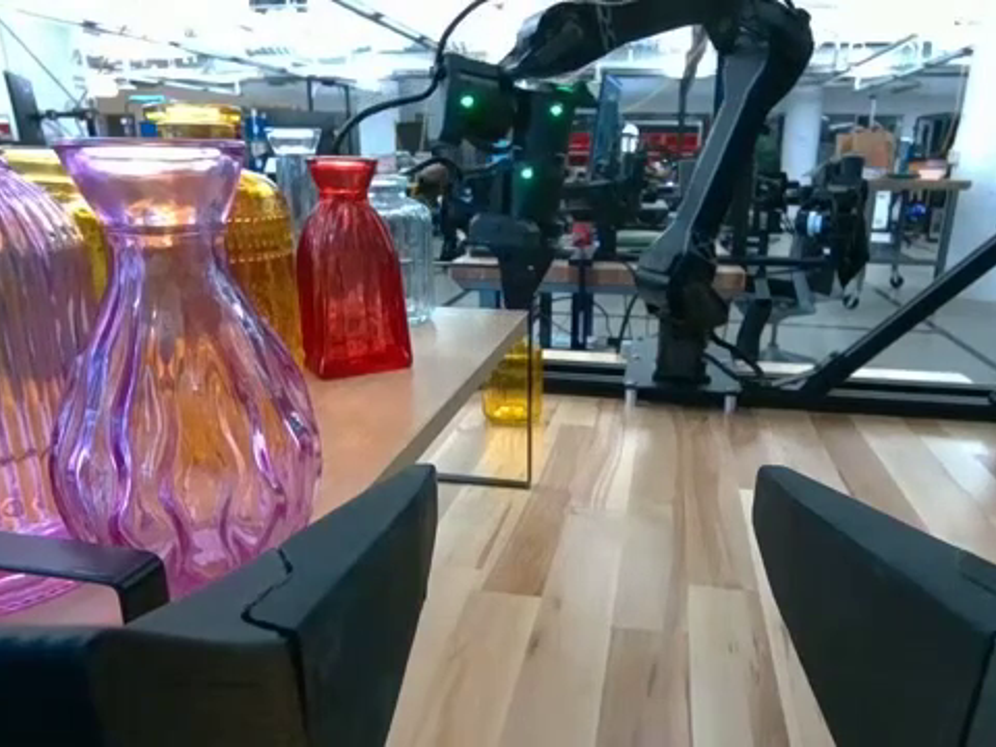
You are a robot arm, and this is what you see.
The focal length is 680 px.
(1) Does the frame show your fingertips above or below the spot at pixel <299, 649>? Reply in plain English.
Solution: The fingertips appear above the spot at pixel <299, 649> in the frame.
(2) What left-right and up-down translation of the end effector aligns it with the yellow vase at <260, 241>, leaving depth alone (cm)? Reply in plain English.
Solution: Correction is 12.4 centimeters to the left and 1.6 centimeters up.
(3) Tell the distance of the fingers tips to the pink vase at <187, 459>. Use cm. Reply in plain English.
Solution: Approximately 10.1 centimeters.
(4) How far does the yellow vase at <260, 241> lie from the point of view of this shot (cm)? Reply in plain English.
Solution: I'd estimate 26.7 centimeters.
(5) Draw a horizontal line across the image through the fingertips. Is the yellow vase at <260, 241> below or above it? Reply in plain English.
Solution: In the image, the yellow vase at <260, 241> is above the fingertips.
